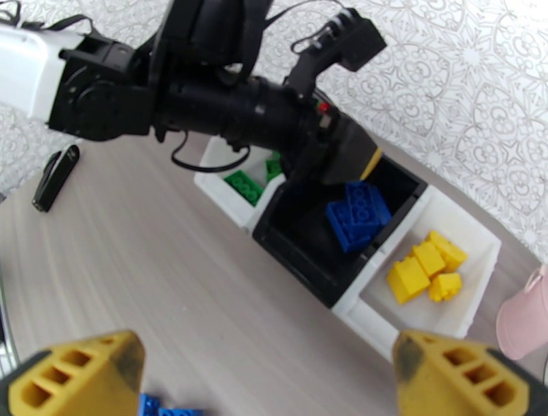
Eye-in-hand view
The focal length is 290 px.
Query: From the camera's perspective, should a hand pushing the blue brick seen at column 338, row 211 sideways toward the gripper start on its left or right side?
Result: Right
Query: In a mirror-image copy of this picture, where would the green brick seen at column 246, row 187 be relative to the blue brick seen at column 338, row 211: left or right?
Result: Right
